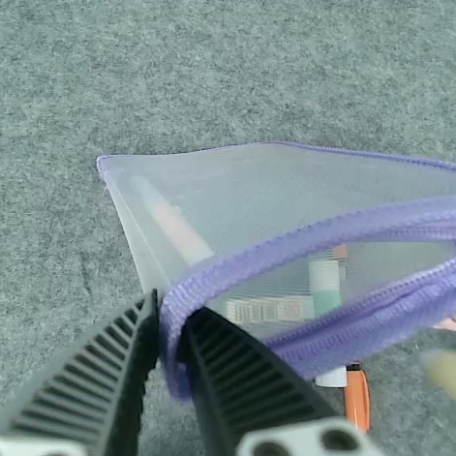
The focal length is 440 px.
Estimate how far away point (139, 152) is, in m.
0.30
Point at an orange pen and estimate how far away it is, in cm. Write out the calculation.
Location: (355, 392)
Edge pixels: (345, 397), (369, 397)
Span in the image = 369 - 345 = 24 px
Physical span: about 1.6 cm
Distance = focal length * physical span / span in the image = 440 * 1.6 / 24 = 29.3 cm
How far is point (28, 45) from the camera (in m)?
0.31
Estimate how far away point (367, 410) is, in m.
0.28
